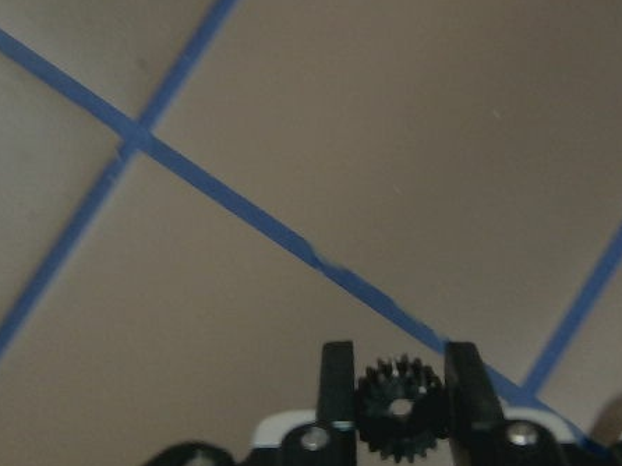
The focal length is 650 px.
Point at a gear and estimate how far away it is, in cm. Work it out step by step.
Location: (399, 398)
Edges: (357, 409), (445, 409)
Size in the image = 445 - 357 = 88 px
Actual size ~ 1.8 cm
Distance from the camera = focal length * actual size / size in the image = 650 * 1.8 / 88 = 13.3 cm
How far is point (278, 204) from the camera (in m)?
0.336
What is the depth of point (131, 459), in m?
0.335
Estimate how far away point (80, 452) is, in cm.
33.5
